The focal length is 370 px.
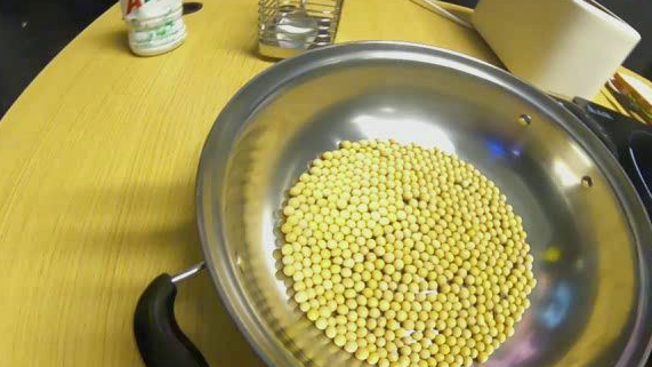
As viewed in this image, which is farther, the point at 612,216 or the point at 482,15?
the point at 482,15

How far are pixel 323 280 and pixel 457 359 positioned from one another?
0.09 meters

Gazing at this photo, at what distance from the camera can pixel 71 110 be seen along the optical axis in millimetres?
285

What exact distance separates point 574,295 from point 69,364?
1.057 feet

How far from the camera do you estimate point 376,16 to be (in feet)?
1.59

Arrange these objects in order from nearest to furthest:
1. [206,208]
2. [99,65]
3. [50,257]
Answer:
[206,208] → [50,257] → [99,65]

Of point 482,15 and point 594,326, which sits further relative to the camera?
point 482,15

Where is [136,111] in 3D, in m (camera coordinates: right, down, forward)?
(-0.164, -0.080, 0.290)

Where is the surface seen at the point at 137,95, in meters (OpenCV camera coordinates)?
(-0.172, -0.101, 0.305)

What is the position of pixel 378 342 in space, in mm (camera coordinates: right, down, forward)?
(27, 91, 172)

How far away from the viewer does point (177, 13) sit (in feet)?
1.09

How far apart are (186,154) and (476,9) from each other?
0.51 meters

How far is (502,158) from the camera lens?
262 millimetres

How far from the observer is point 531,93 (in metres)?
0.24

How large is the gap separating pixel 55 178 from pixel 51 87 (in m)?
0.17

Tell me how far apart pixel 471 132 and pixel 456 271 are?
125mm

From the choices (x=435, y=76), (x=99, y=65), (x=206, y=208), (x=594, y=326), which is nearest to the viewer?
(x=206, y=208)

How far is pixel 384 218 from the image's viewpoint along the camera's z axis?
22.1cm

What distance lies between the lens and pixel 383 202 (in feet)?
0.75

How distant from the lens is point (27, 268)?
0.601 ft

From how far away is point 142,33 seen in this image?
0.32 meters

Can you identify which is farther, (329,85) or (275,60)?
(275,60)

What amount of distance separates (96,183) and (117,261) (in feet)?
0.25
